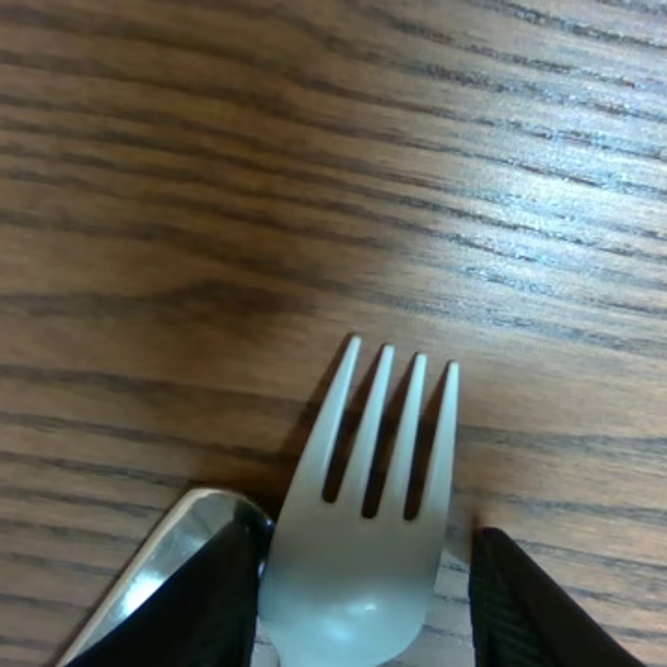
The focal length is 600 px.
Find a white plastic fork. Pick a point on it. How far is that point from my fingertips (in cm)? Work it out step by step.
Where the fingertips would meet: at (361, 548), depth: about 9.5 cm
White plastic fork: at (351, 564), depth: about 9.2 cm
Forward = object depth - fingertip depth = 9.2 - 9.5 = -0.3 cm
Right of the fingertips: about -0.1 cm
Down from the fingertips: about 0.1 cm
Straight-line distance = sqrt(forward^2 + right^2 + down^2) = sqrt((-0.3)^2 + (-0.1)^2 + 0.1^2) = 0.3 cm
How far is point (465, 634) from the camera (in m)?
0.10
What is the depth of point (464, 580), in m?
0.10
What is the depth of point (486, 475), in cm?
9.6
